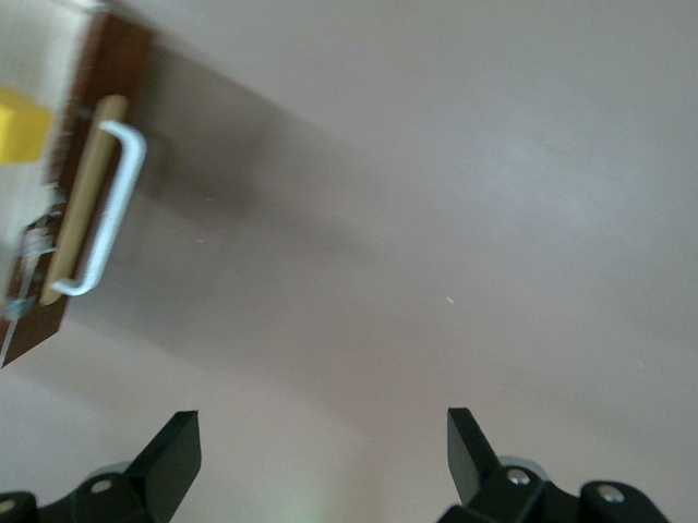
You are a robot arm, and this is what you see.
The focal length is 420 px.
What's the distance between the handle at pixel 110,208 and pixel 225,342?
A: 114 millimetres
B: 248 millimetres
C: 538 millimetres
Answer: B: 248 millimetres
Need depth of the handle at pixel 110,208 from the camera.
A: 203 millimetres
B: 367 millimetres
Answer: B: 367 millimetres
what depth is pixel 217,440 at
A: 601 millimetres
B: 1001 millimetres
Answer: A: 601 millimetres
